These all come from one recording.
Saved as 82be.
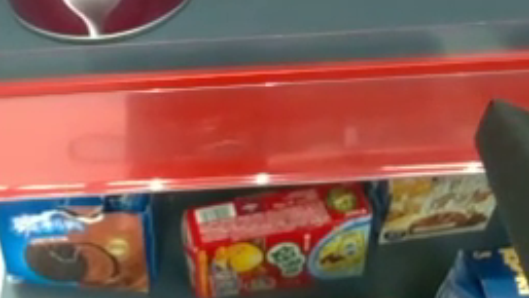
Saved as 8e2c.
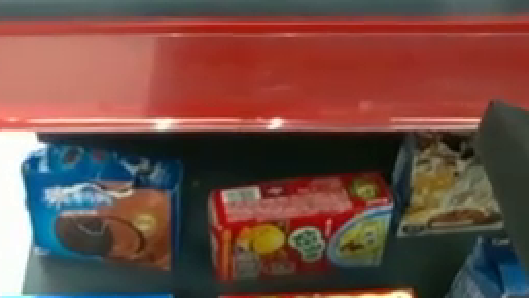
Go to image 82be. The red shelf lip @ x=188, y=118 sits 20.9 cm from the camera.
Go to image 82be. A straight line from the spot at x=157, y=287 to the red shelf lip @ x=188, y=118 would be 41.6 cm long.
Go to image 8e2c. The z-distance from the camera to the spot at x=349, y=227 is 58.7 cm.
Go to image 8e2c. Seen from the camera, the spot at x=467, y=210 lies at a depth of 64.2 cm.
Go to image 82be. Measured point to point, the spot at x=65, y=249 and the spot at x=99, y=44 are 38.9 cm apart.
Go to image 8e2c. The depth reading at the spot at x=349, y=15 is 23.7 cm.
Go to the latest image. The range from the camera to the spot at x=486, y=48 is 23.9 cm.
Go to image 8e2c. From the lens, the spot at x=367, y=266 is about 63.1 cm away.
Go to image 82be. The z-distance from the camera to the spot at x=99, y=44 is 20.7 cm.
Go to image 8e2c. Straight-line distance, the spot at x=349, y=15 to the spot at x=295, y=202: 34.8 cm.
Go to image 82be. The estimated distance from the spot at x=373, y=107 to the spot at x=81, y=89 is 9.1 cm.
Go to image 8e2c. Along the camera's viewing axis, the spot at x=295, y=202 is 57.2 cm out.
